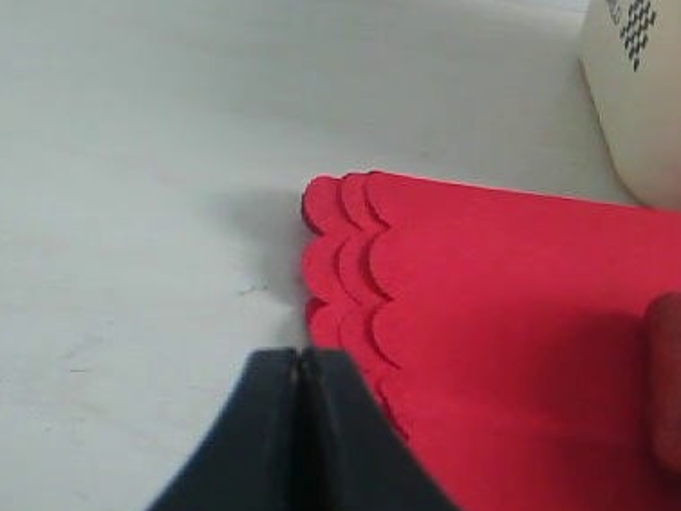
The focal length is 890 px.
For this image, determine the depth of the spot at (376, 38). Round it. 0.58 meters
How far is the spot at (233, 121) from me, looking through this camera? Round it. 0.47 meters
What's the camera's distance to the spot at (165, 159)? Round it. 0.44 meters
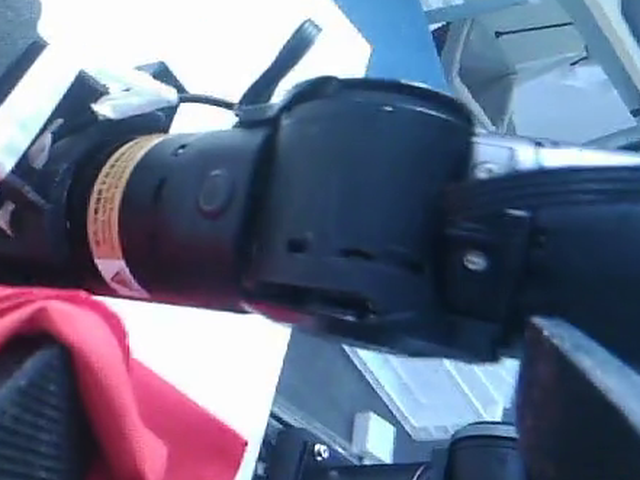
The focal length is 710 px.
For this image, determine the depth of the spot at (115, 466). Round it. 0.11 meters
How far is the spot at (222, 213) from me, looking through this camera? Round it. 0.20 meters
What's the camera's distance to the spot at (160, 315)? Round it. 0.44 meters
